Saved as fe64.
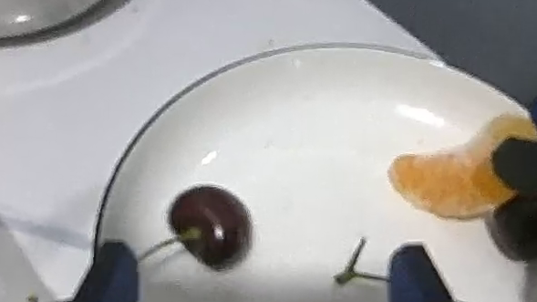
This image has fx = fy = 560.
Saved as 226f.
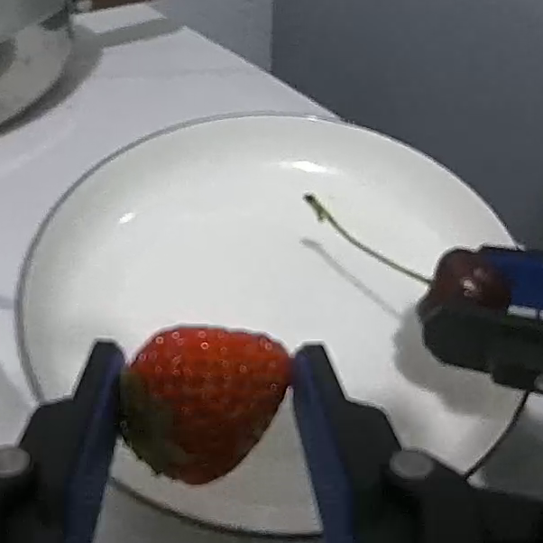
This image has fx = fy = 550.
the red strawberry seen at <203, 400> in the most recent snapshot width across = 3 centimetres.
